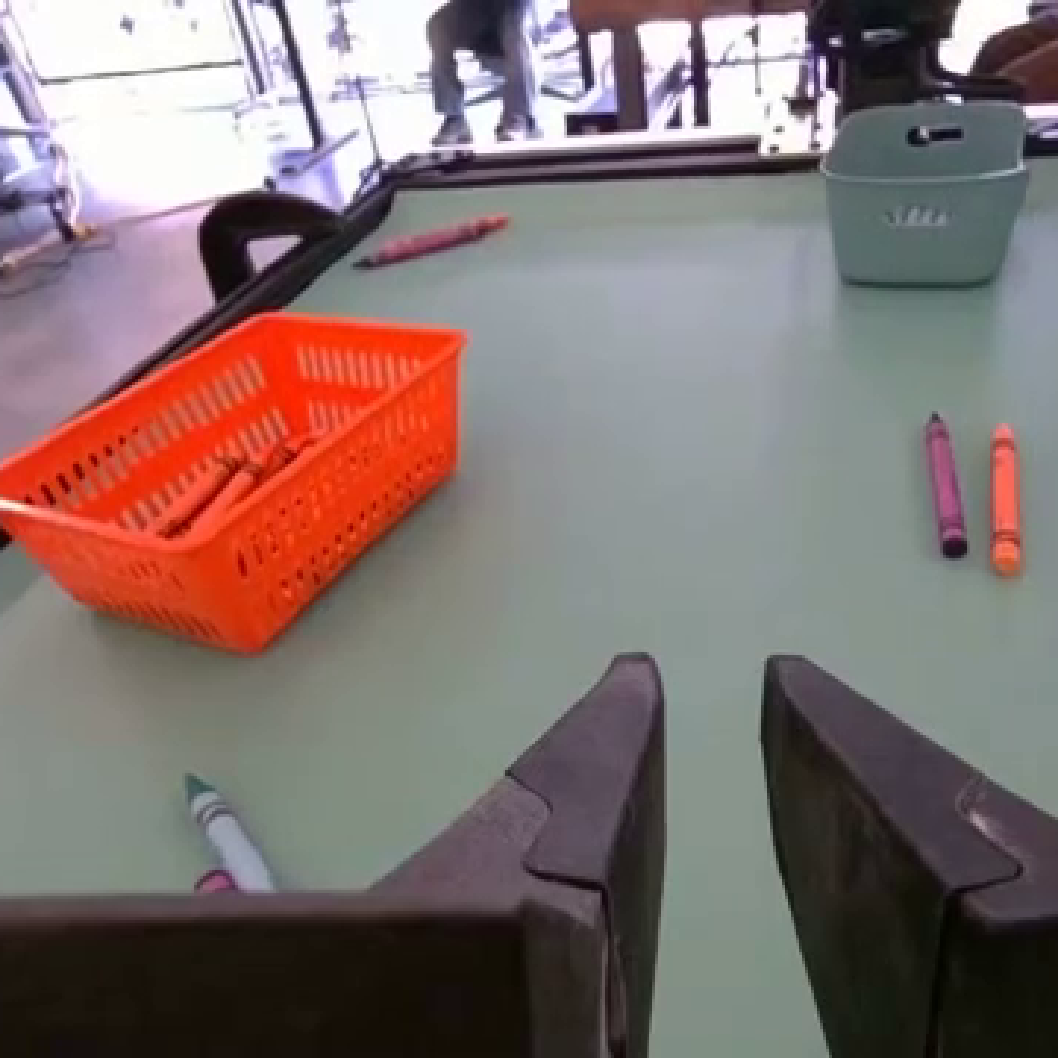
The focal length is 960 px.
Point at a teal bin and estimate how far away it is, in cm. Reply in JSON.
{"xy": [912, 151], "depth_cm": 62.0}
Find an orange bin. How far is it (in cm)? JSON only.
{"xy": [342, 383], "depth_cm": 43.7}
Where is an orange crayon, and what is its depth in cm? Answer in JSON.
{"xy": [1003, 436], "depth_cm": 38.6}
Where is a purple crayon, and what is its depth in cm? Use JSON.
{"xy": [944, 480], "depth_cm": 36.9}
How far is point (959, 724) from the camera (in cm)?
28.1
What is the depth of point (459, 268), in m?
0.66
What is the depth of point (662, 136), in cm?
82.0
